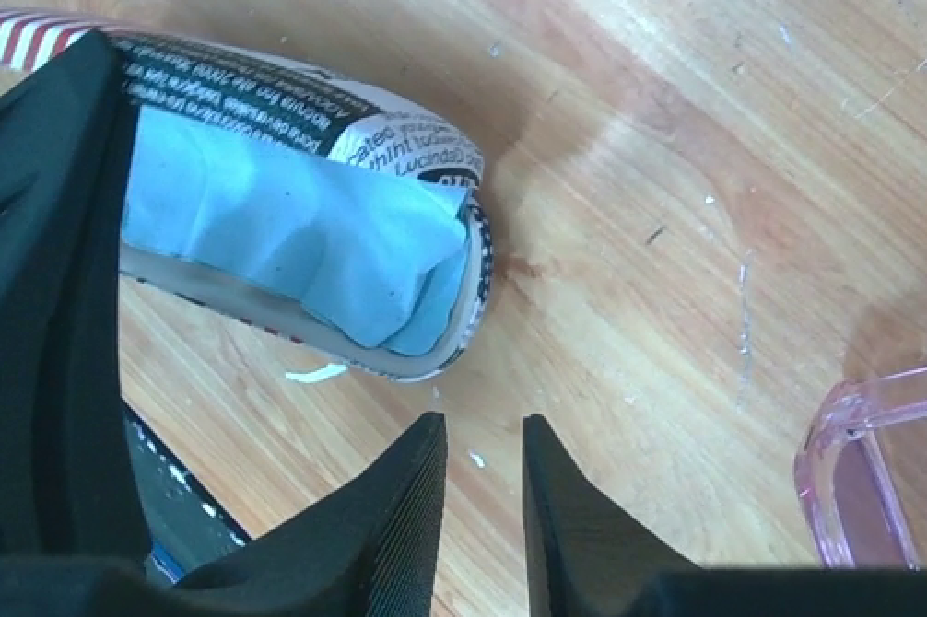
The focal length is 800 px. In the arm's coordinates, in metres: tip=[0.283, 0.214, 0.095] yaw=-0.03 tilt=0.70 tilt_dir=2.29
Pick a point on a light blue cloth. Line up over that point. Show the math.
Light blue cloth: at (338, 234)
Where the gripper would land: (638, 305)
Error right in the picture: about -0.086 m
Error up in the picture: about 0.013 m
Picture right, in the arm's axes = (cos(yaw), sin(yaw)) = (cos(-0.03), sin(-0.03)) = (1.000, -0.030)
Picture up, in the arm's axes = (-sin(yaw), cos(yaw)) = (0.030, 1.000)
Move = error right * picture right + error up * picture up = -0.086 * (1.000, -0.030) + 0.013 * (0.030, 1.000) = (-0.086, 0.016) m
Target = tip + move = (0.283, 0.214) + (-0.086, 0.016) = (0.197, 0.230) m
Length of the move = sqrt((-0.086)^2 + 0.016^2) = 0.087 m
Lined up before the move (within 0.02 m)? 0.087 >= 0.02, so no
